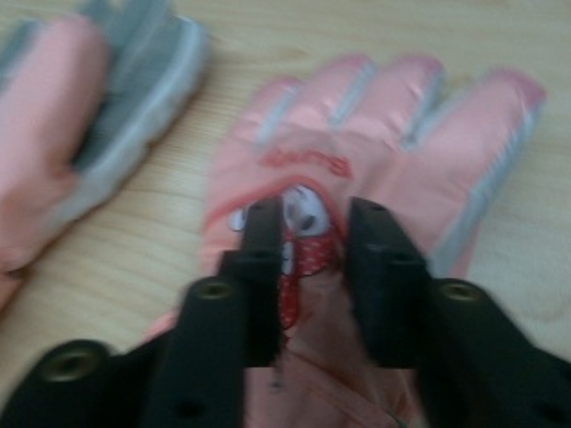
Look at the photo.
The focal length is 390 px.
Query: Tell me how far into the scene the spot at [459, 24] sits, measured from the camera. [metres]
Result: Roughly 0.206 m.
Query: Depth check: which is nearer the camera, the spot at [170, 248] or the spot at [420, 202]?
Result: The spot at [420, 202].
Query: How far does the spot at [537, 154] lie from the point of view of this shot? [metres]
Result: Roughly 0.169 m.
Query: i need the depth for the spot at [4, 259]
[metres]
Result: Roughly 0.142 m.
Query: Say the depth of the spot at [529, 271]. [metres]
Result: Roughly 0.147 m.
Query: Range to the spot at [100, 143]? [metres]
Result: Roughly 0.163 m.
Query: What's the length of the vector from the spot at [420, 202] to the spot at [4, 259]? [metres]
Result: Roughly 0.150 m.
